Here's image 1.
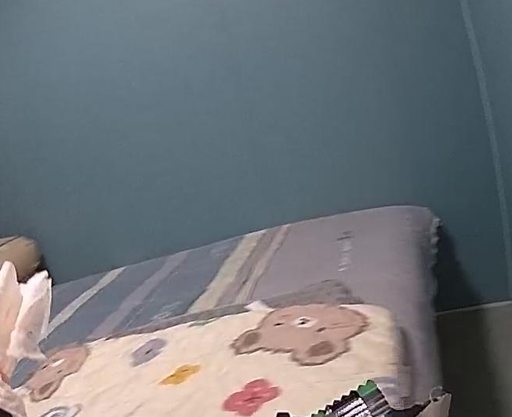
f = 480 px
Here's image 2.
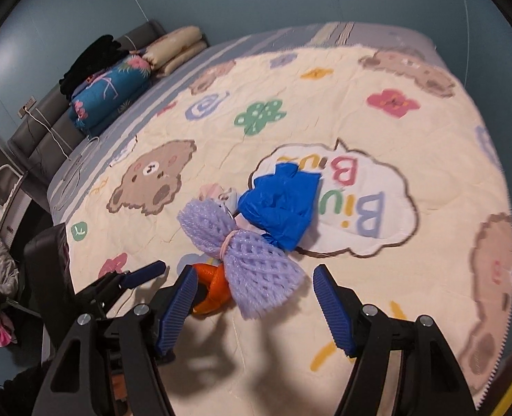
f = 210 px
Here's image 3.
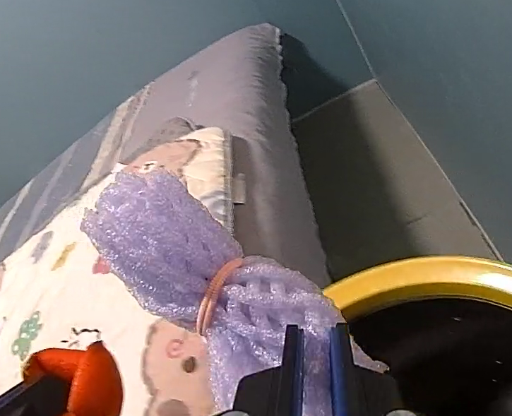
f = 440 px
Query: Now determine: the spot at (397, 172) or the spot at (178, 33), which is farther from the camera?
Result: That's the spot at (178, 33).
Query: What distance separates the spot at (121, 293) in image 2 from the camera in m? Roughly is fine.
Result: It's 0.2 m away.
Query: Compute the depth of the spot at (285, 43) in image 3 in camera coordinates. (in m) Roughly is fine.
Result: Somewhere near 1.7 m.
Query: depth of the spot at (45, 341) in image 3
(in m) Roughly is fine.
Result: 0.6 m or so.
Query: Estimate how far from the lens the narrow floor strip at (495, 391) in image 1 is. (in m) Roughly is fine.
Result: The camera is 1.2 m from the narrow floor strip at (495, 391) in image 1.
